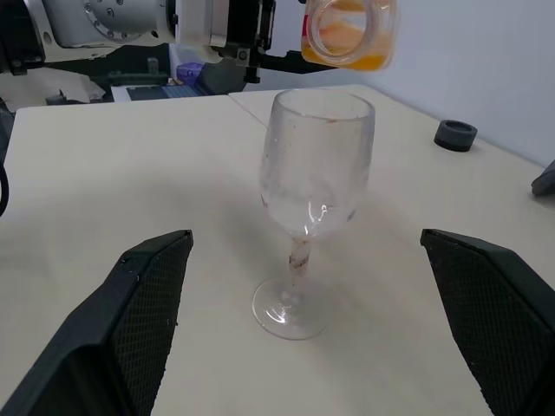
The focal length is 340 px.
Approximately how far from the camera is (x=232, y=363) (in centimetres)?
24.6

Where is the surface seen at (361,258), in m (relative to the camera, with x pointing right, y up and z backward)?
(0.092, -0.052, -0.349)

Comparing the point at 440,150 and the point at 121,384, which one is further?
the point at 440,150

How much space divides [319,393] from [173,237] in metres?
0.195

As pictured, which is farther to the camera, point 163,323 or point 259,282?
point 259,282

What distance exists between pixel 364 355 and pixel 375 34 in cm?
22.6

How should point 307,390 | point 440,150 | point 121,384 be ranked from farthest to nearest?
point 440,150 → point 307,390 → point 121,384

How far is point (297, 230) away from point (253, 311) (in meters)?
0.107

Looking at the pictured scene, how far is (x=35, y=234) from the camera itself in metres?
0.333

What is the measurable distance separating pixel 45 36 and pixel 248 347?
291 millimetres

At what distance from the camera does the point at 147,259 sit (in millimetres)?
74

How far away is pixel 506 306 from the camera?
0.220 feet

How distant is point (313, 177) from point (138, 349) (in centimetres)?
13.9

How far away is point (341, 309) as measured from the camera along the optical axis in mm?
294

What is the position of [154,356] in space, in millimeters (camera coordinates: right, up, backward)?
(-25, -32, -73)

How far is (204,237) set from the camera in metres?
0.354

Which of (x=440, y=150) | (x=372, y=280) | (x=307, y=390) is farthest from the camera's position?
(x=440, y=150)

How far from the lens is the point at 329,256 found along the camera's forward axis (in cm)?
34.6

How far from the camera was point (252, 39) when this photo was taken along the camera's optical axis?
249 millimetres

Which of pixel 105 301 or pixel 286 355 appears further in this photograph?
pixel 286 355

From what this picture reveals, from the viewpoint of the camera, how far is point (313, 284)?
0.314m

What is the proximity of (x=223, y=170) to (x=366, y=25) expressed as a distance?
29.8 centimetres

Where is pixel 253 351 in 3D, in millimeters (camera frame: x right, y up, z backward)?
(-13, -108, -255)
